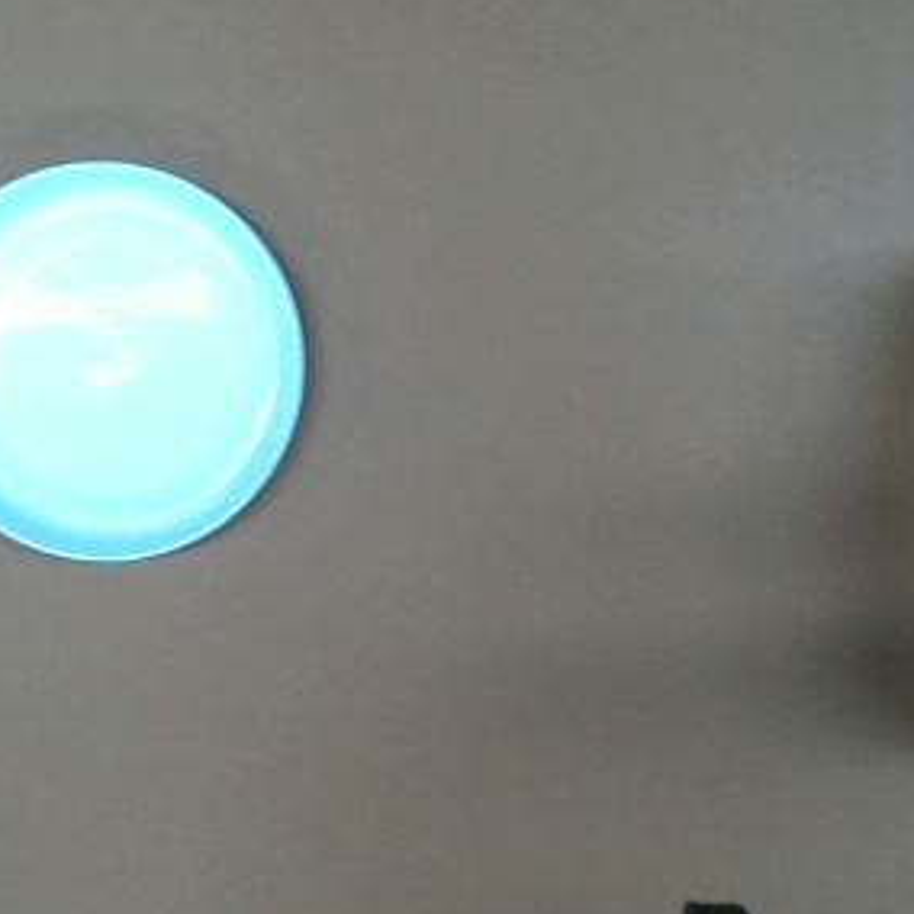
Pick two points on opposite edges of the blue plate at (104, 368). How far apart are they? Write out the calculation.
Actual span ~ 18.5 cm
Opposite edges: (102, 162), (102, 558)
Apparent span = 558 - 162 = 396 px
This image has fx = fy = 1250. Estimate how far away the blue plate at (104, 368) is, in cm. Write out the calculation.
Depth = focal length * actual span / apparent span = 1250 * 18.5 / 396 = 58.4 cm
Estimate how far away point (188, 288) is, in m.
0.592
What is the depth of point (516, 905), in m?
0.630
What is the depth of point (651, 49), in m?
0.593
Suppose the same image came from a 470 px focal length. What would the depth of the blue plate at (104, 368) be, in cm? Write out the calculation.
Depth = focal length * actual span / apparent span = 470 * 18.5 / 396 = 22.0 cm
